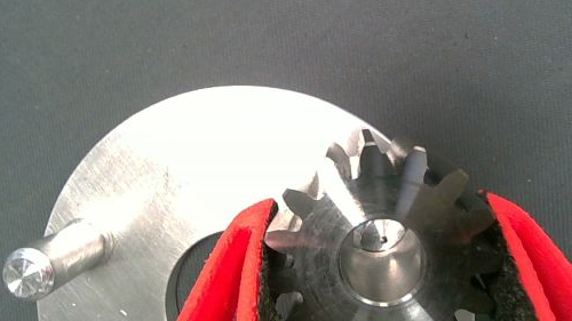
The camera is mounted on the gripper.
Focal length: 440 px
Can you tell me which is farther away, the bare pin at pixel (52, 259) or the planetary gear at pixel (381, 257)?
bare pin
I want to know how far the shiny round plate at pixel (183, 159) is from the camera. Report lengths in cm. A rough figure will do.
13
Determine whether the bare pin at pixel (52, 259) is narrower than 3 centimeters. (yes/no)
yes
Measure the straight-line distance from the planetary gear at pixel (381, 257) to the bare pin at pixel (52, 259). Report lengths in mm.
89
